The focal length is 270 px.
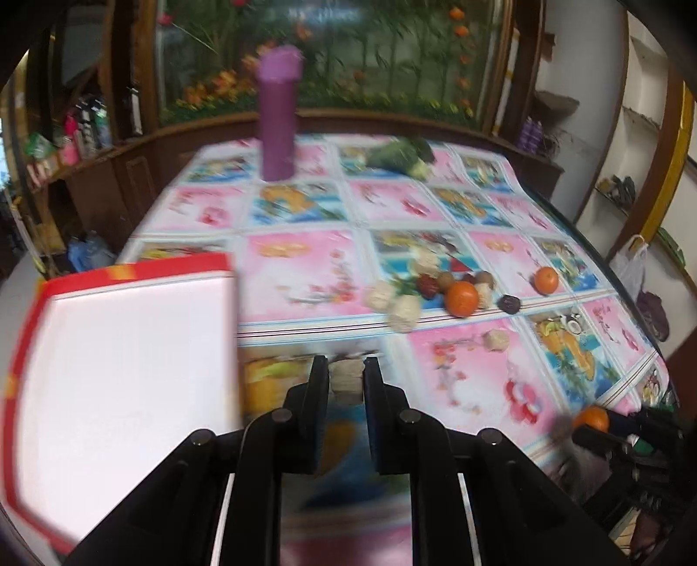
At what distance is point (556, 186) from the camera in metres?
1.246

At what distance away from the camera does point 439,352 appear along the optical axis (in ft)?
0.685

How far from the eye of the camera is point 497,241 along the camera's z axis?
0.338 metres

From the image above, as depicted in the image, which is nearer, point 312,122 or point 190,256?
point 190,256

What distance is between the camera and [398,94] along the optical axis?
41.76 inches

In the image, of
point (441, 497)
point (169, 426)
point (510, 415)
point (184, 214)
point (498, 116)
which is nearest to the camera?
point (441, 497)

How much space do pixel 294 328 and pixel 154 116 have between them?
1416 mm

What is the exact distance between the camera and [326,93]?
3.364ft

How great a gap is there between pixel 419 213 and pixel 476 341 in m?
0.212

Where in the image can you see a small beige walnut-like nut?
[347,380]

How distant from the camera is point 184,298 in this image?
21.1 cm

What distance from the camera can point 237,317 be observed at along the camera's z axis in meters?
0.216

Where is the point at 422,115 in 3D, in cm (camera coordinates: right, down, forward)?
(39.9, -92.8, 112.4)

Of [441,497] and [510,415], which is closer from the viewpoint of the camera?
[441,497]

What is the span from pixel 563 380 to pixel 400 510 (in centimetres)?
19.7

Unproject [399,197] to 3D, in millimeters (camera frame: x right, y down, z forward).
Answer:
(84, -152, 394)

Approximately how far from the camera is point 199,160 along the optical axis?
1.475 ft
